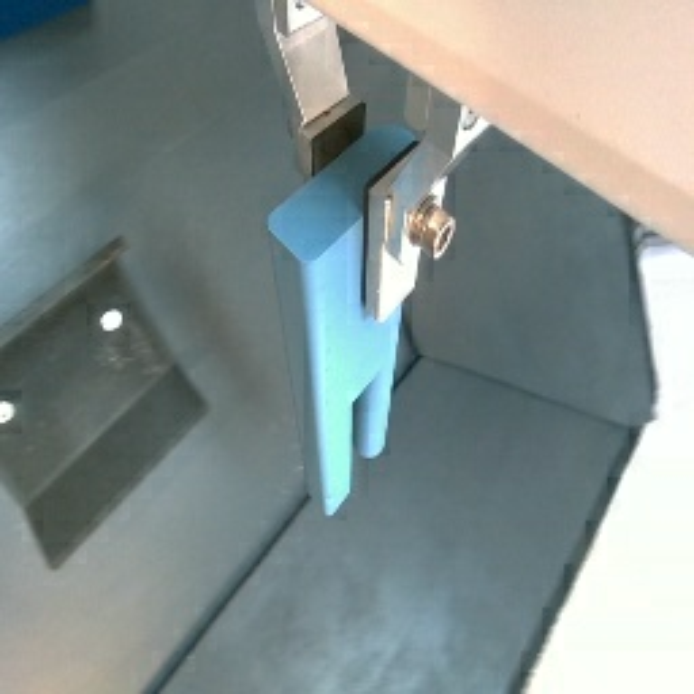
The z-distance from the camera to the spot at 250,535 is 370 millimetres.
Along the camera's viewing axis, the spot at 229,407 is 353 millimetres out.
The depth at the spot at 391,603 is 360 millimetres.
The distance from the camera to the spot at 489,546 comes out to 384 millimetres.
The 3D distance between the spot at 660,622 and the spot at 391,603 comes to 257 millimetres.
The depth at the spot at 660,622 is 390 millimetres.
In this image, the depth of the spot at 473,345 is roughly 441 millimetres.
